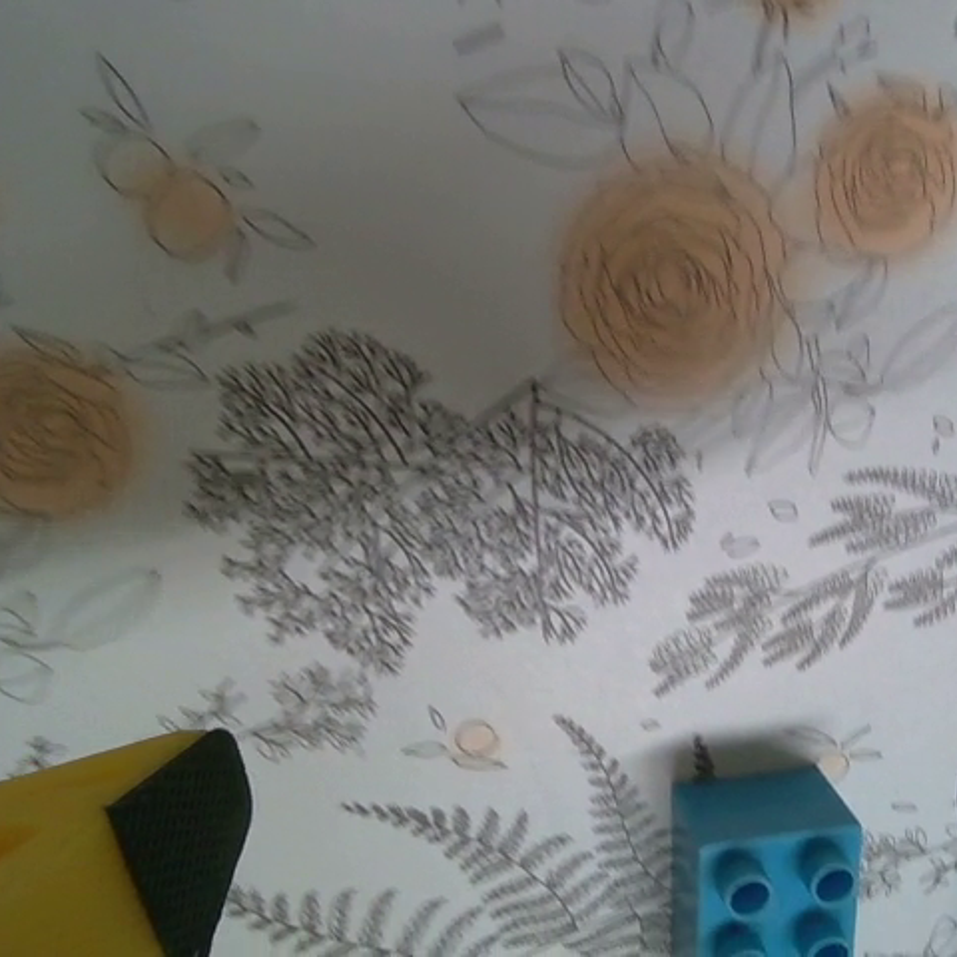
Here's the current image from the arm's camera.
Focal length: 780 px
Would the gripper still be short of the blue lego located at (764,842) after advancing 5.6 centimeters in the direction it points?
Nope

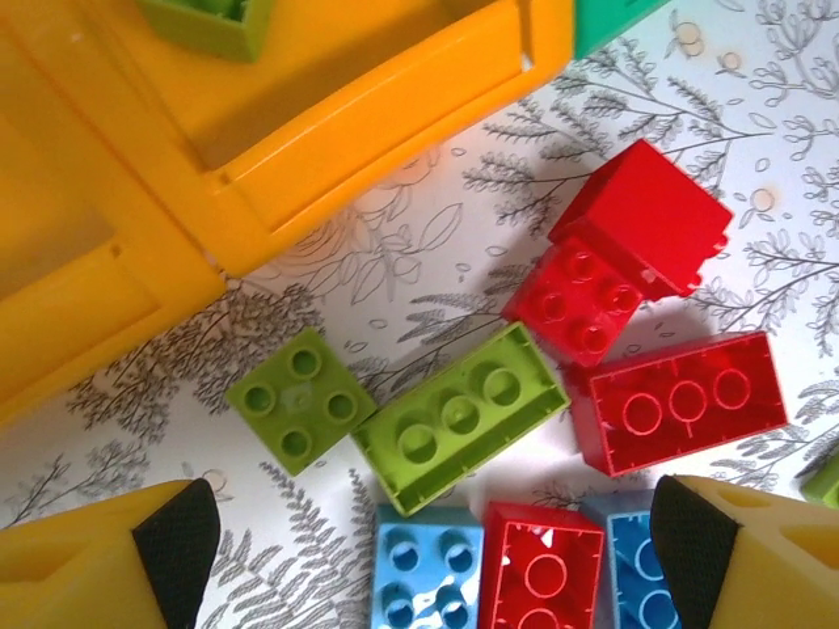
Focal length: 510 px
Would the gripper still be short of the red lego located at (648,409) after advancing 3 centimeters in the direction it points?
Yep

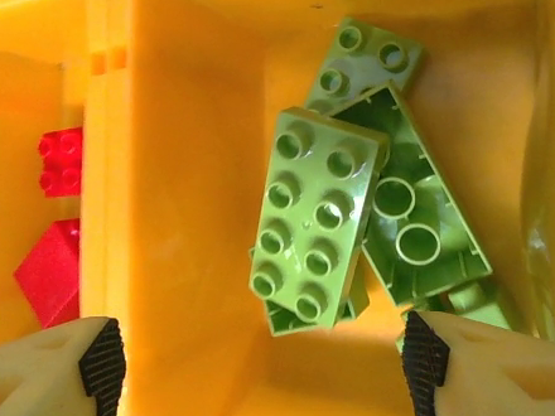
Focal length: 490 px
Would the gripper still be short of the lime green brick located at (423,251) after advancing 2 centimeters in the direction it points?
Yep

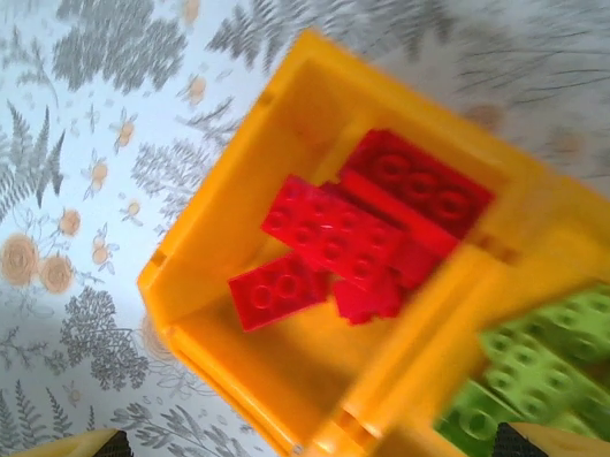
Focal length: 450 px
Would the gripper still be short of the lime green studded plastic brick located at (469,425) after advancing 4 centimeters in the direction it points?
Yep

